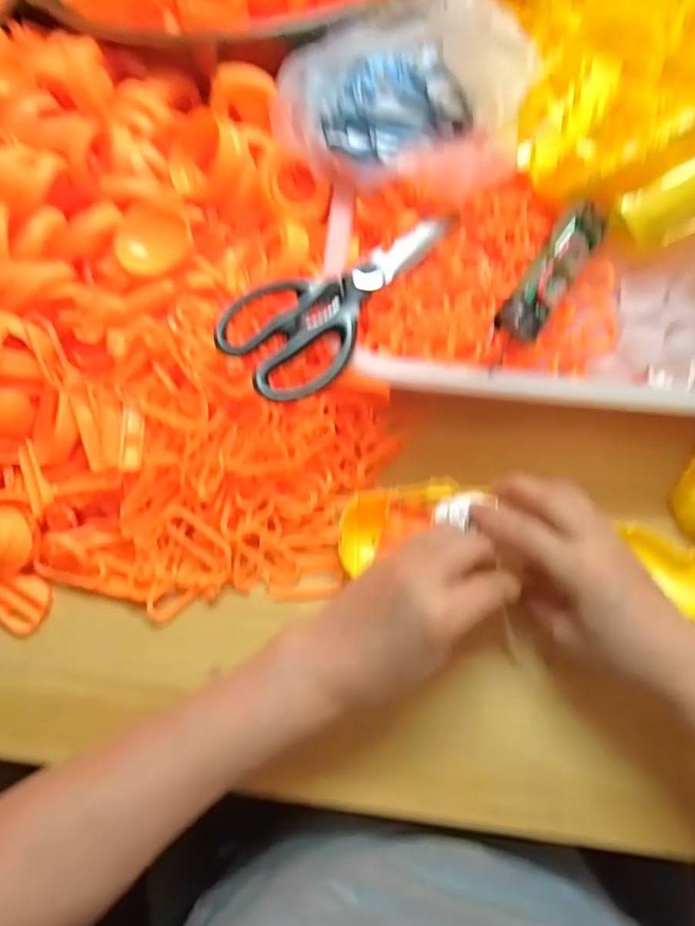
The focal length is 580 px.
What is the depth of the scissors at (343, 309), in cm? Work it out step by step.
Edges: (216, 326), (447, 231)
Physical size parallel to the image plane ≈ 17.3 cm
Apparent size = √((447 − 216)² + (326 − 231)²) = 250 px
Distance = focal length × physical size ÷ apparent size = 580 × 17.3 ÷ 250 = 40.1 cm
